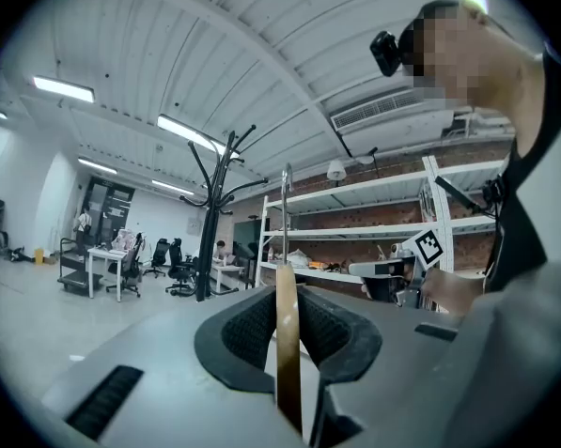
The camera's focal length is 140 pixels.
Q: Where along the depth axis is the rack near (211,214), counting from the camera in cm? No need to be exact. Number only.
A: 51
Q: need distance point (349,249) to the rack near (211,214)
(in cm) No need to be exact. Number only.
A: 177
Q: Distance from point (352,238) to point (225,131) in cm? No need to be exact. Number only.
A: 243
Q: Let me know the depth of point (352,238). (in cm) No need to be exact. Number only.
A: 174
Q: Find the distance between point (208,153) and the camera. (in cm) No need to be exact. Number only.
A: 233
Q: Point (290,115) is how far from the camera in cm? No need to be exact. Number only.
A: 143
Q: From this vantage point, how far off is point (280,180) in cm? No need to be exact. Number only.
A: 285
Q: Please estimate how far point (280,180) lies from point (208,153). (in cm) No need to be exact. Number only.
A: 152
